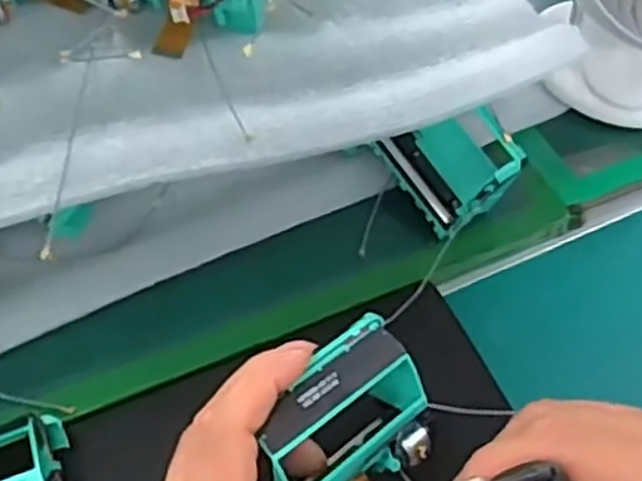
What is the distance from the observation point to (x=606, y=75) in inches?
17.68

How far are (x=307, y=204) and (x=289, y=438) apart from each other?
6.59 inches

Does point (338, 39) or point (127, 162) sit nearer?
point (127, 162)

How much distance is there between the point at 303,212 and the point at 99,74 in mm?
116

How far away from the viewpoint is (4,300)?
1.218ft

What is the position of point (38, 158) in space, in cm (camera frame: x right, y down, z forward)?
(-10.3, -3.2, 32.2)

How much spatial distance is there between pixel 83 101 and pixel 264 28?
0.285 ft

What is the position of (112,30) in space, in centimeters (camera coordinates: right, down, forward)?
(-9.0, -9.4, 37.2)

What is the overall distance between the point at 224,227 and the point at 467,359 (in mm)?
136

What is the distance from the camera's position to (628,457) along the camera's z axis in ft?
0.772

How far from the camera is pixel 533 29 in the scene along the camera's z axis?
365mm

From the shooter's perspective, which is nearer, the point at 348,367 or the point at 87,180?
the point at 348,367

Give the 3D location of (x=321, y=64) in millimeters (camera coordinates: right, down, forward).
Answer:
(1, -81, 365)

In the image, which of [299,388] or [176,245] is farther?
[176,245]

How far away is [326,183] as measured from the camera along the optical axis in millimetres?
412

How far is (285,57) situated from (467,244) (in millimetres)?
129

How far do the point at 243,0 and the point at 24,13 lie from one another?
9.9cm

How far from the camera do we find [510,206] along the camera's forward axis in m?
0.414

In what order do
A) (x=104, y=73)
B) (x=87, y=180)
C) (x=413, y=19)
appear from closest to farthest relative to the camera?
(x=87, y=180)
(x=104, y=73)
(x=413, y=19)

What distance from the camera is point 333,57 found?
1.212 ft

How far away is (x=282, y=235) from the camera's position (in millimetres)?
409

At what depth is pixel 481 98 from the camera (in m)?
0.336

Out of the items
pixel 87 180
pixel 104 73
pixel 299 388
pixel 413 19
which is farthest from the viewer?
pixel 413 19
